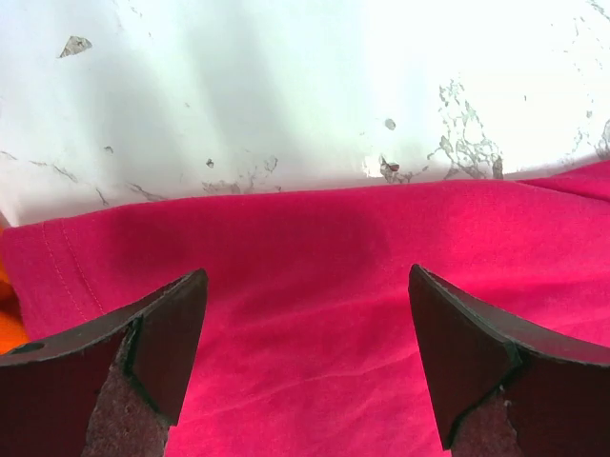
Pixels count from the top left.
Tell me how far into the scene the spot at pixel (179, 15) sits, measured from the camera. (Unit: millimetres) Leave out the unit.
137
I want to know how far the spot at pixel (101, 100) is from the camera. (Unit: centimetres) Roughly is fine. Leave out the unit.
14
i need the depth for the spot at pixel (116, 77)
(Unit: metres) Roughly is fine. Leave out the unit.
0.14
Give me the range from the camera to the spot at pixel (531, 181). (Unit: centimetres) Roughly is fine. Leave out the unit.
18
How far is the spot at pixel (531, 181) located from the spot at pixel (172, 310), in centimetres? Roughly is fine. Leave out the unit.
17
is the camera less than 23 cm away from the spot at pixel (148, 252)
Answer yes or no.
yes
